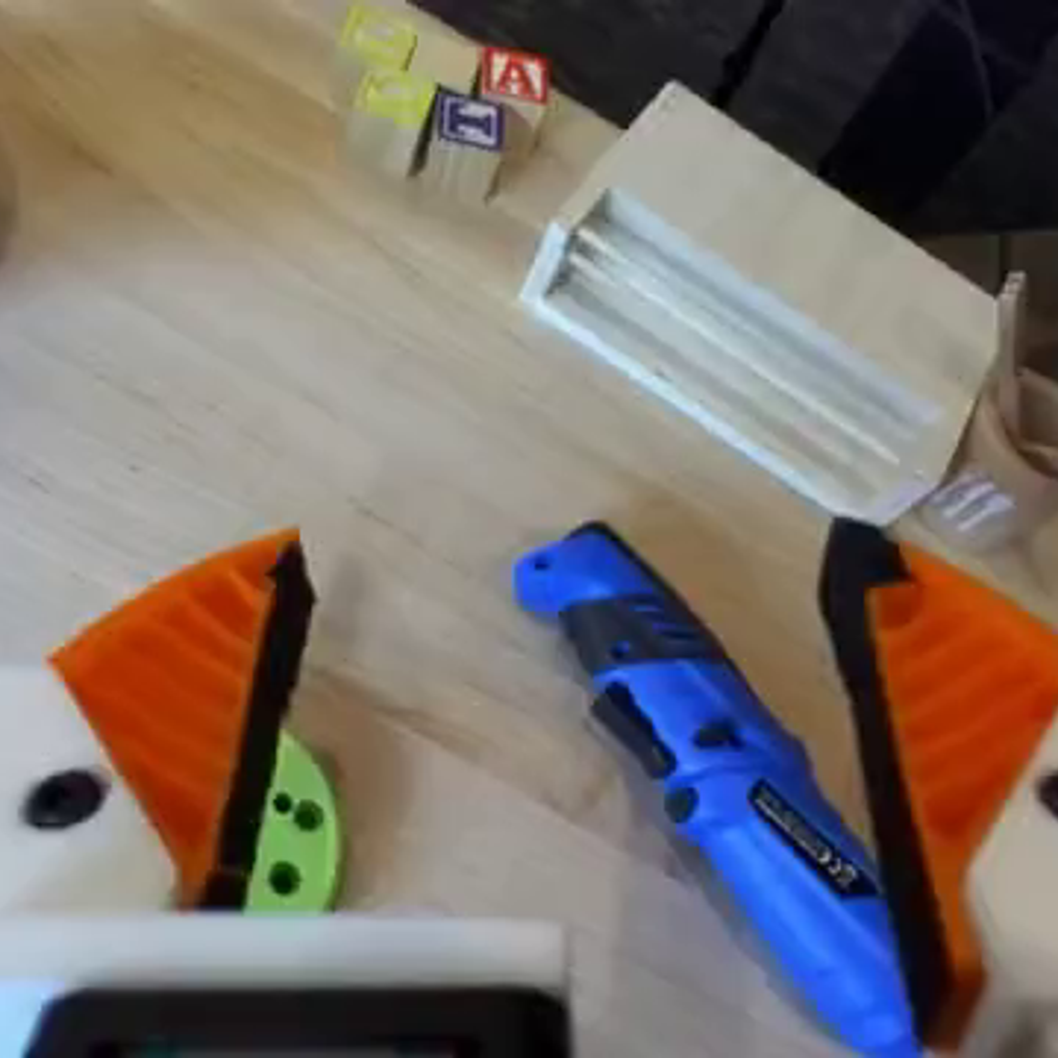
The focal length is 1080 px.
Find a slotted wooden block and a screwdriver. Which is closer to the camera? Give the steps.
Slotted wooden block: at (774, 310), depth ≈ 44.3 cm
Screwdriver: at (727, 771), depth ≈ 34.7 cm
Compare the depths: 34.7 < 44.3
Closer to the camera: screwdriver
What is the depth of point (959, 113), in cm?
135.5
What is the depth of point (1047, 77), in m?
2.33
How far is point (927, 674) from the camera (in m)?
0.14
